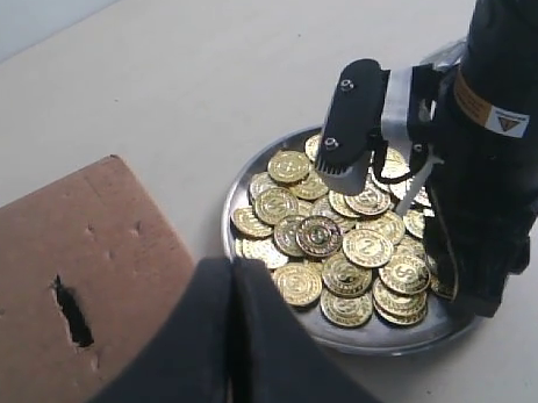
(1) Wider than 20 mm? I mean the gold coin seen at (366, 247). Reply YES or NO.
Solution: YES
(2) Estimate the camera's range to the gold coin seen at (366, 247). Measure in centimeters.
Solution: 41.2 cm
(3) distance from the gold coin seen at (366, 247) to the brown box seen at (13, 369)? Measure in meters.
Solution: 0.248 m
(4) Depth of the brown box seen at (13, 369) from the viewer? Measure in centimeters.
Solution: 26.7 cm
